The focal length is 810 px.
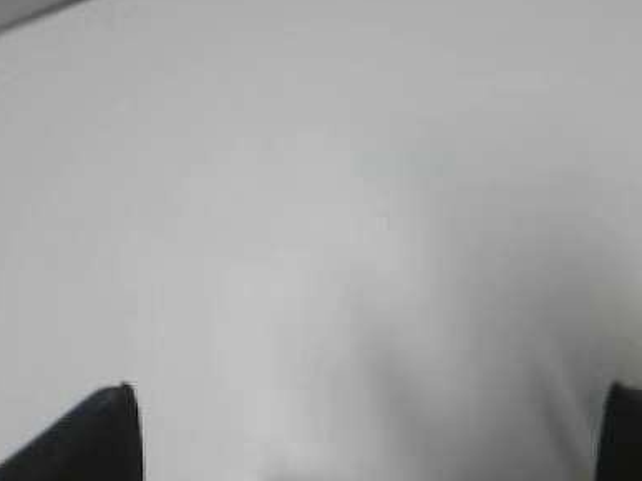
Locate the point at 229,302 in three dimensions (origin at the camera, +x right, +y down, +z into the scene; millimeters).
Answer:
(-37, 25, 335)

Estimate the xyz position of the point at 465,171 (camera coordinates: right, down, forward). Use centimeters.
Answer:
(5.7, -2.7, 32.0)

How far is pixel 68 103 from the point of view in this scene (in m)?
0.36

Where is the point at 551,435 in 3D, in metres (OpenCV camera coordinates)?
(0.090, 0.076, 0.319)

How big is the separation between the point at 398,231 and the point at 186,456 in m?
0.13

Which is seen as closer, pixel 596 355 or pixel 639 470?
pixel 639 470

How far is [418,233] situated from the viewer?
1.059ft

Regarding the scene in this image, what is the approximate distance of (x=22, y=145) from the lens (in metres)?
0.36

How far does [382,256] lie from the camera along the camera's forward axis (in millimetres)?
325

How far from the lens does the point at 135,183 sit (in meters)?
0.35

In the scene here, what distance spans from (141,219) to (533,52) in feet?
0.57

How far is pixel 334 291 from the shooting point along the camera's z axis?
0.33 m

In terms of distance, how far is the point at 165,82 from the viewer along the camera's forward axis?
1.144 ft

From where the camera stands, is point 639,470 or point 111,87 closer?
point 639,470

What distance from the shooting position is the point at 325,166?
330mm

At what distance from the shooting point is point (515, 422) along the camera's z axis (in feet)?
1.05

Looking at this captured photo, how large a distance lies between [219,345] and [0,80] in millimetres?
151

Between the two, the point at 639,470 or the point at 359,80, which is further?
the point at 359,80

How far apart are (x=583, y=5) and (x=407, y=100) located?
8.0 cm

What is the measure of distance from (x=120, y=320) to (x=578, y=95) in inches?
8.18

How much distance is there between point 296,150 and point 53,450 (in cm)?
24.3
